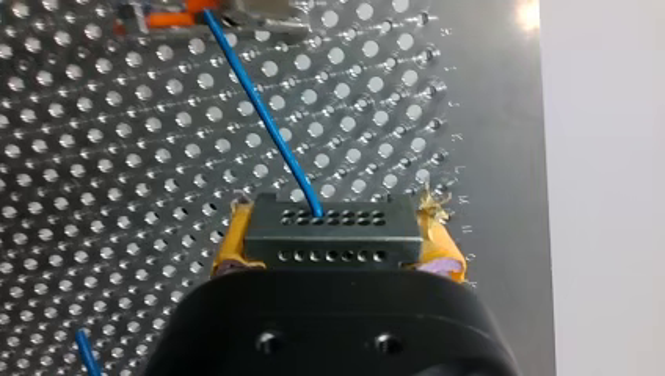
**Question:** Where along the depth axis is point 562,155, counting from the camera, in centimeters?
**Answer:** It's about 29.2 centimeters away.

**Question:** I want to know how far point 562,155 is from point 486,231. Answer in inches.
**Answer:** Roughly 2.6 inches.

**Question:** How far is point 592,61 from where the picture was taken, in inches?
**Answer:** Its depth is about 10.8 inches.

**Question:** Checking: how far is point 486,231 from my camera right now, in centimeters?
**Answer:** Roughly 29.8 centimeters from the viewpoint.

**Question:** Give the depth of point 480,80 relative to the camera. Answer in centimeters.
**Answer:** Depth: 26.9 centimeters.

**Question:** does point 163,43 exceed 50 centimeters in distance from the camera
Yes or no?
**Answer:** no

